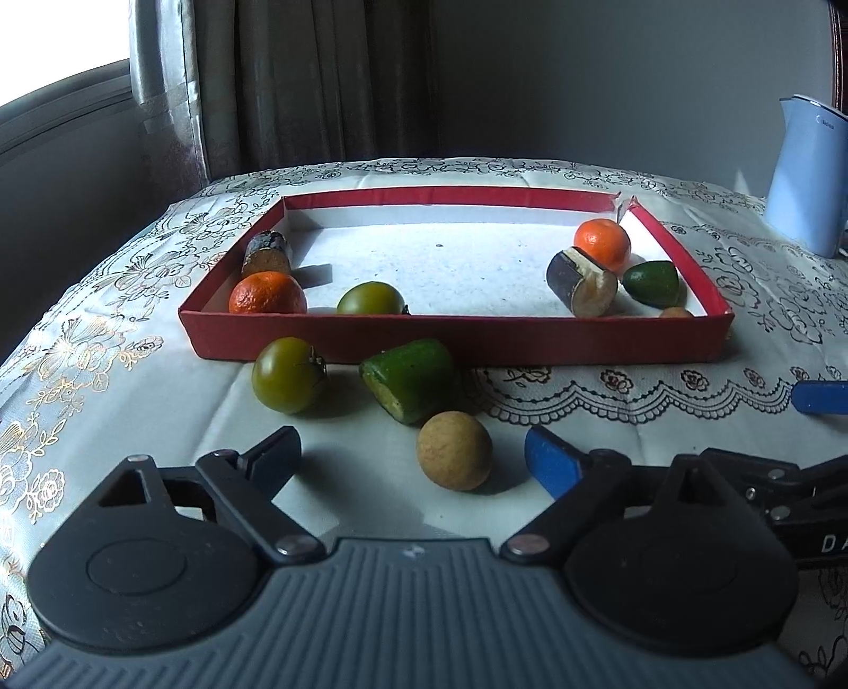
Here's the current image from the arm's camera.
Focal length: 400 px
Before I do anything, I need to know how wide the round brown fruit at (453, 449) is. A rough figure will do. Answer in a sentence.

The width of the round brown fruit at (453, 449) is 1 inch.

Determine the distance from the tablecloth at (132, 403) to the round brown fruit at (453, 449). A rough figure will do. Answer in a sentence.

The straight-line distance between the tablecloth at (132, 403) and the round brown fruit at (453, 449) is 7 inches.

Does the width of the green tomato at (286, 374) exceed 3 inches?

Nope

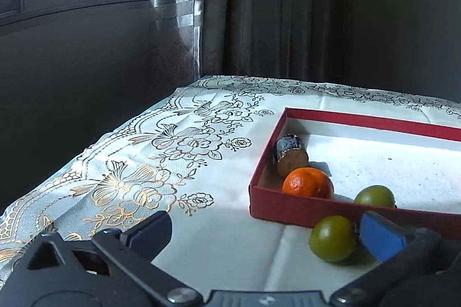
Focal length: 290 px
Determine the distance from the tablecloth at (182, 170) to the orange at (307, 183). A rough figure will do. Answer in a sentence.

The straight-line distance between the tablecloth at (182, 170) and the orange at (307, 183) is 6 inches.

